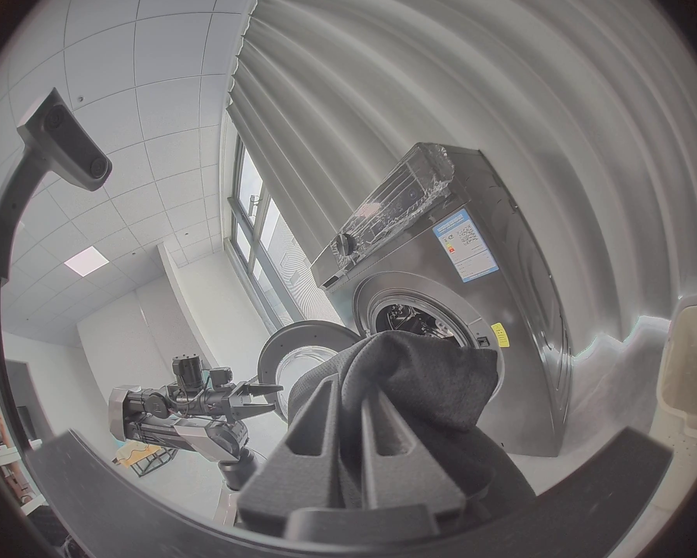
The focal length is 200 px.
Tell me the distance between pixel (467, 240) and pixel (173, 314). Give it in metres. roughly 3.72 metres
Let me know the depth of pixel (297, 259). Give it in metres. roughly 2.38 metres
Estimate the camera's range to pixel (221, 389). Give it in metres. roughly 0.31 metres
